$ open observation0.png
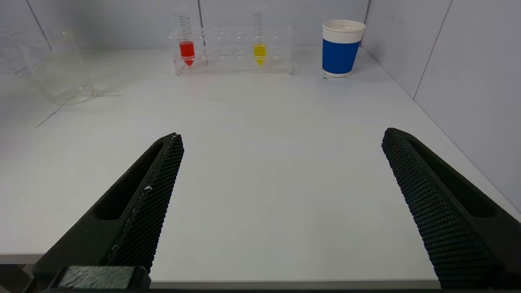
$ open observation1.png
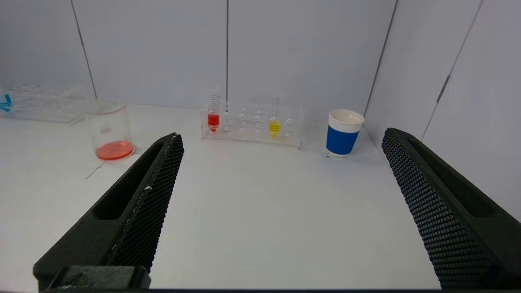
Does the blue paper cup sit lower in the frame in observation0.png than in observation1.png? no
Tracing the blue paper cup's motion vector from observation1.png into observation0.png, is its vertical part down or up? up
